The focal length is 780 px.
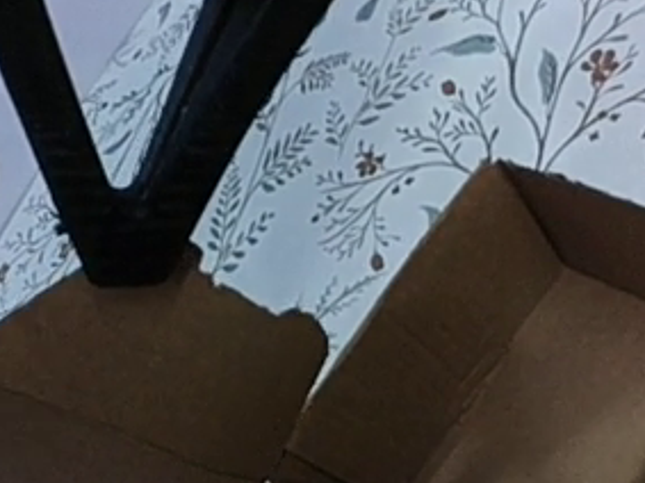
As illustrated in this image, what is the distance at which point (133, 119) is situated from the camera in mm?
482

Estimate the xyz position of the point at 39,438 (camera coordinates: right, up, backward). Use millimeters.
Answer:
(-49, -33, -125)

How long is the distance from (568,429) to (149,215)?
0.133 m

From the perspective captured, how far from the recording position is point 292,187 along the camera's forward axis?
1.166 feet

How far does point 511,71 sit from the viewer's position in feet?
1.020

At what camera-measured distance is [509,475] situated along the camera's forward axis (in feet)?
0.678

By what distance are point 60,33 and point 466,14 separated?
0.312 m

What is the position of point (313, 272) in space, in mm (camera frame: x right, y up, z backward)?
(-4, -13, -321)

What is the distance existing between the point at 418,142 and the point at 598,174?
0.084 m

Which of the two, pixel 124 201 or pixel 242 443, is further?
pixel 242 443

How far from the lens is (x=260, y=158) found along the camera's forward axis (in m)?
0.381

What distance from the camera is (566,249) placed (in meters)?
0.221

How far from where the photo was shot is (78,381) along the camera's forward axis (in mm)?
145

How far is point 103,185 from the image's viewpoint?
0.124 m

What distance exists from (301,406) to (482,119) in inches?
6.61

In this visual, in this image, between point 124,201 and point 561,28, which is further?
point 561,28

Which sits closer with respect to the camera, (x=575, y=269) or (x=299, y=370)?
(x=299, y=370)

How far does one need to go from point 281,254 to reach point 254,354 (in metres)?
0.168

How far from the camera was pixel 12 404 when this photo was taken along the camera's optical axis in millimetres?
132

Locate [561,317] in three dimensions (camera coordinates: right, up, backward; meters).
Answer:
(0.071, -0.022, -0.222)

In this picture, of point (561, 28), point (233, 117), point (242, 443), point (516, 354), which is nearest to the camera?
point (233, 117)

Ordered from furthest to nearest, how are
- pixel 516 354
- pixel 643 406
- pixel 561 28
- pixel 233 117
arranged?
pixel 561 28, pixel 516 354, pixel 643 406, pixel 233 117

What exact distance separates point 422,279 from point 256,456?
68 millimetres
